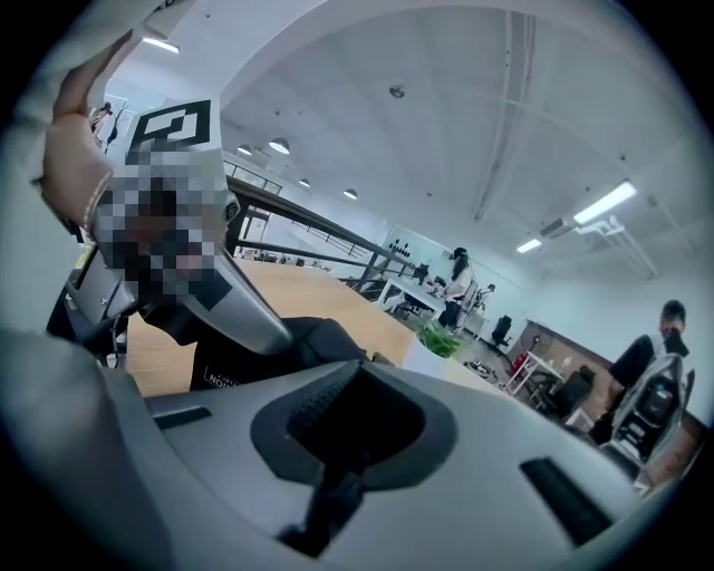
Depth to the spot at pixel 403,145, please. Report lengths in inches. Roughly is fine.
around 134 in
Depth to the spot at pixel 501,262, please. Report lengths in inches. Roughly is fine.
around 170 in
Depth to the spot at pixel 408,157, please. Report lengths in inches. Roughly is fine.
around 149 in
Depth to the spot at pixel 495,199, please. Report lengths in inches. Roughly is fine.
around 125 in
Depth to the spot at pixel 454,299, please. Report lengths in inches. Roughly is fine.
around 84 in
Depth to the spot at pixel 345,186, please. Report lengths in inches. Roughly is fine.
around 230 in
